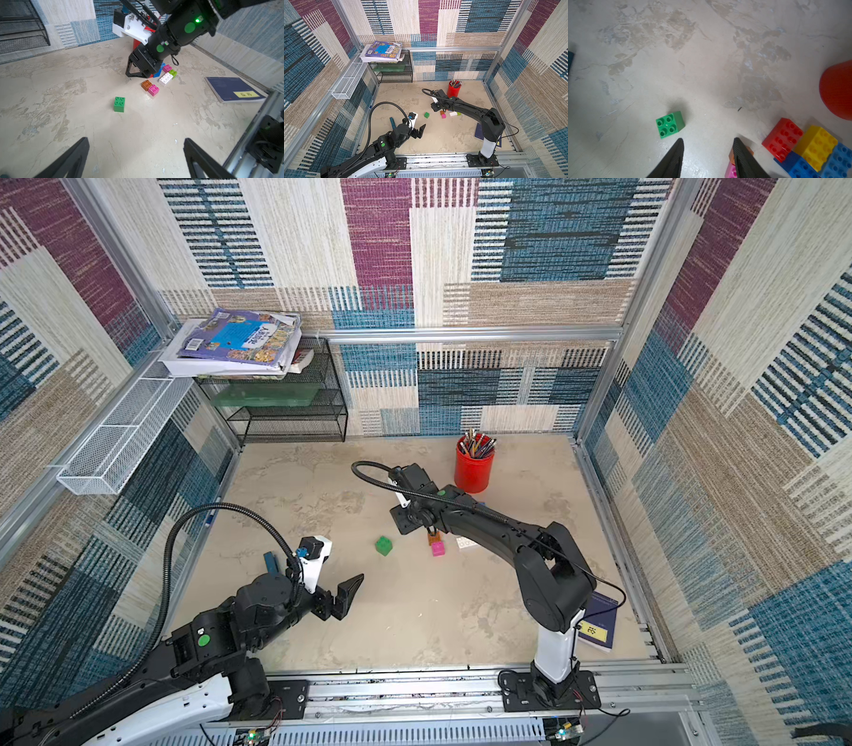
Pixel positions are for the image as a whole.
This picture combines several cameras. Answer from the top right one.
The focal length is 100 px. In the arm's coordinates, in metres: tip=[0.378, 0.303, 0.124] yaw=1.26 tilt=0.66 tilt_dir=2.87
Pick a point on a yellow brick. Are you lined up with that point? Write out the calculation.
Yellow brick: at (817, 146)
Going straight down, the gripper lands at: (710, 126)
Offset right in the picture ≈ 0.182 m
Offset up in the picture ≈ -0.026 m
Picture right, in the arm's axes = (cos(yaw), sin(yaw)) = (cos(1.26), sin(1.26)) = (0.306, 0.952)
Picture up, in the arm's axes = (-sin(yaw), cos(yaw)) = (-0.952, 0.306)
Move = offset right · picture right + offset up · picture up = 0.182 · (0.306, 0.952) + (-0.026) · (-0.952, 0.306) = (0.080, 0.165) m
Target = tip + move = (0.378, 0.303) + (0.080, 0.165) = (0.458, 0.468) m
Length of the move = √(0.080² + 0.165²) = 0.183 m
Lined up (within 0.02 m)? 0.183 ≥ 0.02, so no
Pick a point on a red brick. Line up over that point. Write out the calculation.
Red brick: at (783, 138)
Going straight down, the gripper lands at: (710, 126)
Offset right in the picture ≈ 0.128 m
Offset up in the picture ≈ -0.015 m
Picture right, in the arm's axes = (cos(yaw), sin(yaw)) = (cos(1.26), sin(1.26)) = (0.306, 0.952)
Picture up, in the arm's axes = (-sin(yaw), cos(yaw)) = (-0.952, 0.306)
Move = offset right · picture right + offset up · picture up = 0.128 · (0.306, 0.952) + (-0.015) · (-0.952, 0.306) = (0.053, 0.117) m
Target = tip + move = (0.378, 0.303) + (0.053, 0.117) = (0.431, 0.420) m
Length of the move = √(0.053² + 0.117²) = 0.128 m
Already lined up (within 0.02 m)? 0.128 ≥ 0.02, so no
